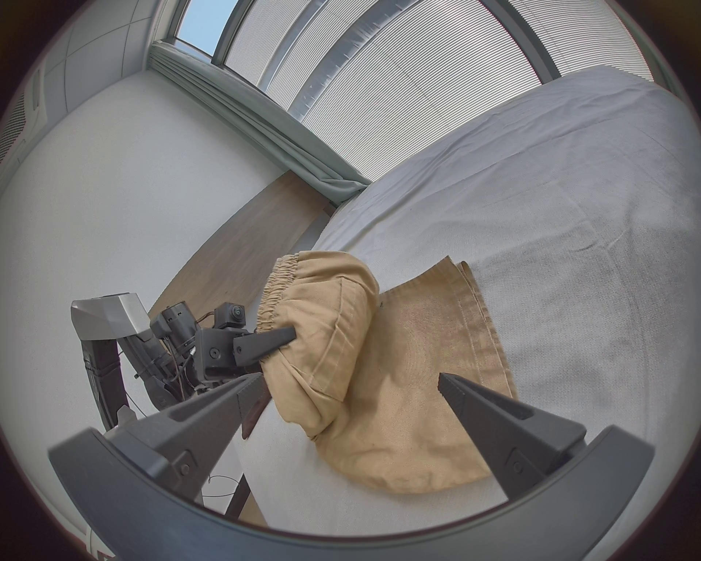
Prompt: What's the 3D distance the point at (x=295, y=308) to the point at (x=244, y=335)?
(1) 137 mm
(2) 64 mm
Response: 2

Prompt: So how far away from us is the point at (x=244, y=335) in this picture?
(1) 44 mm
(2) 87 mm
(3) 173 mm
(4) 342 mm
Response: 3

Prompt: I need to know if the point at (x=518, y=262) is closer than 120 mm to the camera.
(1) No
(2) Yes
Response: 1

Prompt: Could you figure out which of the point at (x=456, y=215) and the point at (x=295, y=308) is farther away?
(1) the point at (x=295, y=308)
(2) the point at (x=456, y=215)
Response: 2

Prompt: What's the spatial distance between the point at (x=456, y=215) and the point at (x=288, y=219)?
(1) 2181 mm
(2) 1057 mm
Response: 2

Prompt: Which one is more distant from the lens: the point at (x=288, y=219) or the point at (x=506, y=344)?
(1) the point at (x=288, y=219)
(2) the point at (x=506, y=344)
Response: 1

